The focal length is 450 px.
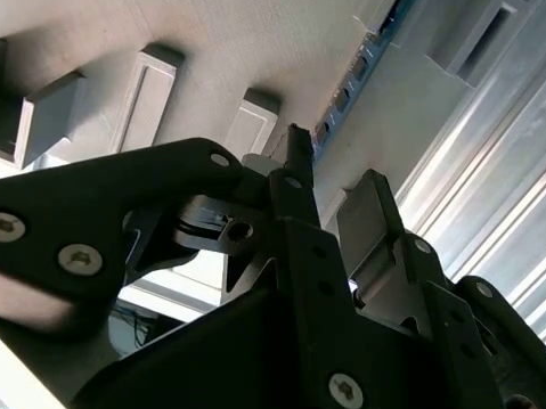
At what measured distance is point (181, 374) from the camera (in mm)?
64

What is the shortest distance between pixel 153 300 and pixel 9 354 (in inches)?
8.88

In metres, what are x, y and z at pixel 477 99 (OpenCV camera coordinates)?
(0.095, -0.049, 0.205)

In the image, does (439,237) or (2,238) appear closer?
(2,238)

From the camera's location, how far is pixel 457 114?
20.9 cm

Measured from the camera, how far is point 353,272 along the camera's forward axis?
0.442 ft

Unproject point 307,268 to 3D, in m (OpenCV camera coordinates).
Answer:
(0.007, 0.012, 0.086)

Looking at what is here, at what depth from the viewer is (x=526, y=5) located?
158mm

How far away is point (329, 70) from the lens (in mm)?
199

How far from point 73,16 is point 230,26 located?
6.7 centimetres

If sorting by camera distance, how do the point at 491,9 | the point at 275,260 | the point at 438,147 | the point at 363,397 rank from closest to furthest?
the point at 363,397, the point at 275,260, the point at 491,9, the point at 438,147

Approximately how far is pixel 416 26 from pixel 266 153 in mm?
88

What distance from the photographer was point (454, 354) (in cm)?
8.2

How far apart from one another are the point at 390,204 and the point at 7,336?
10.9 centimetres

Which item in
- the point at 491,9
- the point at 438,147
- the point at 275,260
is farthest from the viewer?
the point at 438,147

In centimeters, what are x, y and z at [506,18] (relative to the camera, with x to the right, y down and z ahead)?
(8.7, -6.9, 16.2)

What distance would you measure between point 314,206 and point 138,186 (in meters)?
0.043

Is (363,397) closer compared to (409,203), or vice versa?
(363,397)

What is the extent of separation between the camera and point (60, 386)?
0.065m

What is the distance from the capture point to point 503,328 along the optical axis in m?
0.108

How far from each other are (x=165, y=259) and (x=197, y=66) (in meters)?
0.118

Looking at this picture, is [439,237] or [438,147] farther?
[439,237]

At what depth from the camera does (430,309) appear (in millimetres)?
94
